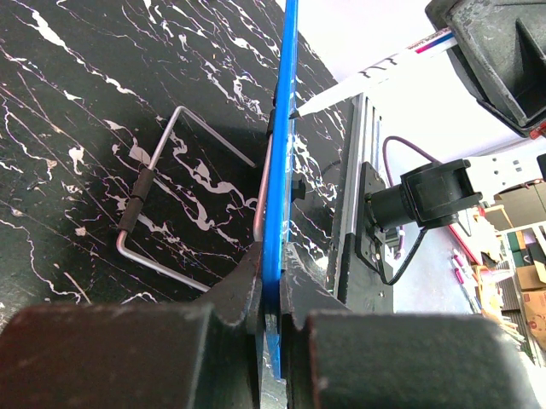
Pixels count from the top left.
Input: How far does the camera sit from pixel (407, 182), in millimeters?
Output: Approximately 468 mm.
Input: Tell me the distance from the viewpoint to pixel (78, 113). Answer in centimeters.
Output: The camera is 24.2 cm from pixel (78, 113).
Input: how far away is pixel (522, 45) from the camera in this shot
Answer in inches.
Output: That's 6.5 in.
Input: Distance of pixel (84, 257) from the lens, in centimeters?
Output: Looks like 21.5 cm.
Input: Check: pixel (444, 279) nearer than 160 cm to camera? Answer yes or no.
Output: yes
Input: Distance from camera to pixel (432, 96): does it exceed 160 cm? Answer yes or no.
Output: no
